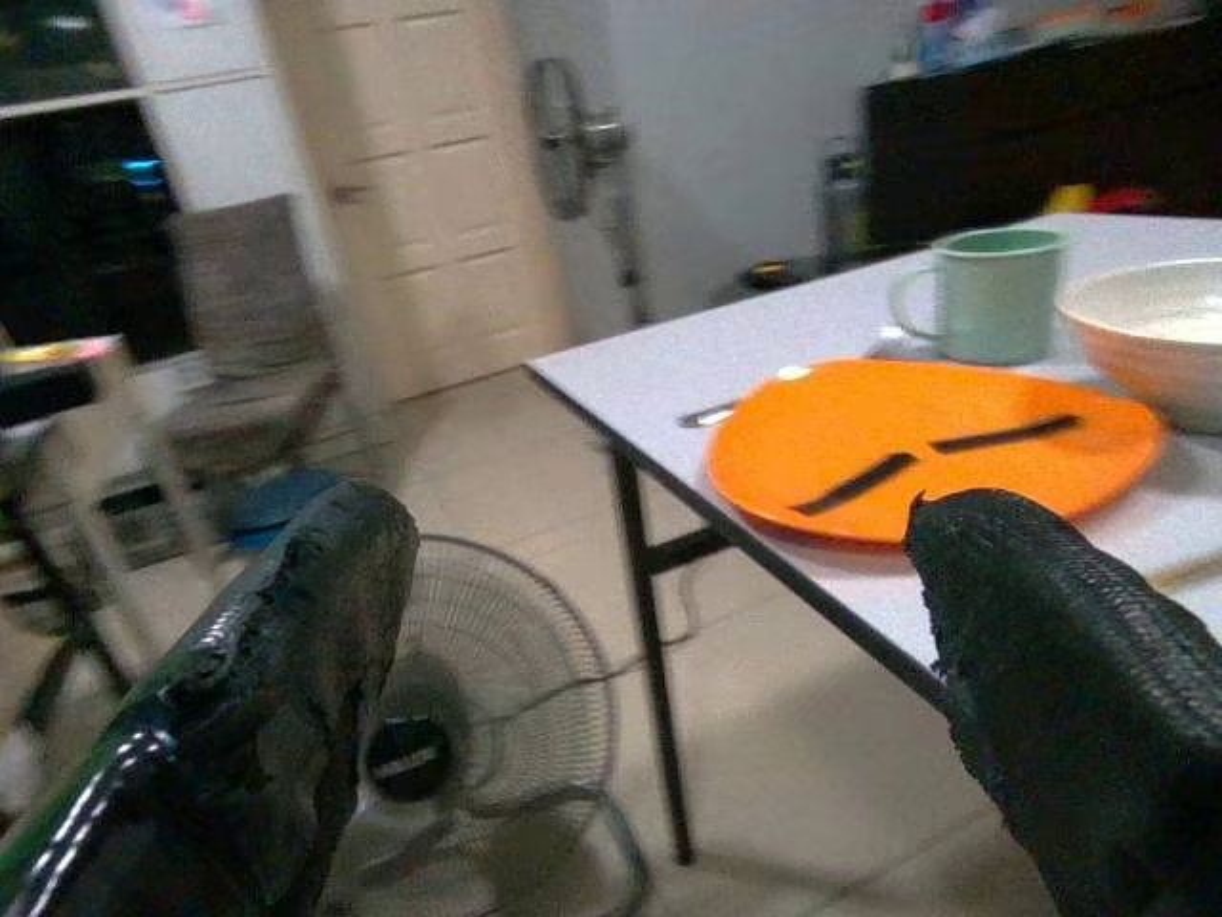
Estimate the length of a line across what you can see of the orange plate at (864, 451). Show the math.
Real span ≈ 21.9 cm
Endpoints: (711, 443), (1150, 466)
Apparent span = sqrt((1150 - 711)^2 + (466 - 443)^2) = 440 px
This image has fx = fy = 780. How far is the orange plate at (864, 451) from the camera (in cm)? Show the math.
Distance = focal length * real span / apparent span = 780 * 21.9 / 440 = 38.8 cm
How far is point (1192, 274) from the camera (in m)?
0.454
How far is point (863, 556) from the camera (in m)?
0.357
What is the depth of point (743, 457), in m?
0.458
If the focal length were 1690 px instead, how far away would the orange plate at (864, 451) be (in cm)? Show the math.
Distance = focal length * real span / apparent span = 1690 * 21.9 / 440 = 84.1 cm
